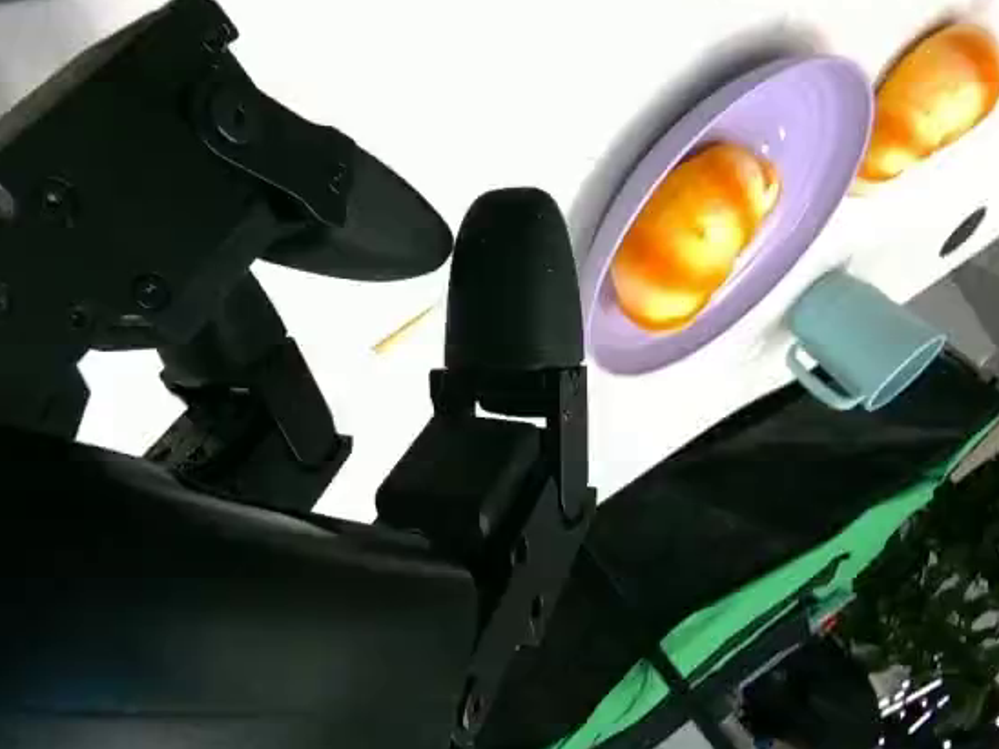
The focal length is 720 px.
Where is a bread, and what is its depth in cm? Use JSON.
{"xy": [699, 232], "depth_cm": 33.2}
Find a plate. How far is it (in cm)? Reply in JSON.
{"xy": [804, 146], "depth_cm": 38.0}
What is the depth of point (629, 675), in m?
0.899
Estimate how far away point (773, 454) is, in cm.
105.2
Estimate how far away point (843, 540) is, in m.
1.024
